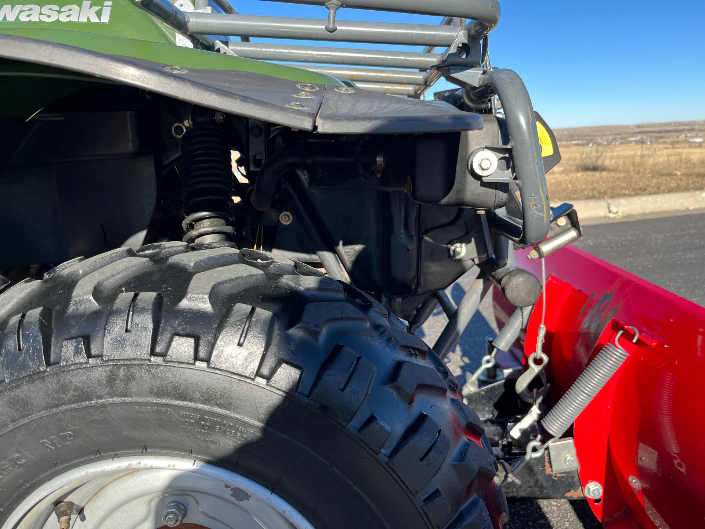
I'd like to know the width of the metal frame tube at pixel 318,29. I need it in centimetres.

About 2.2 cm

How much is the width of the coil spring at pixel 206,187 in centimetres?

About 5.3 cm

The black rubber hose and the tire tread block at pixel 420,452: which of them is farther from the lens?

The black rubber hose

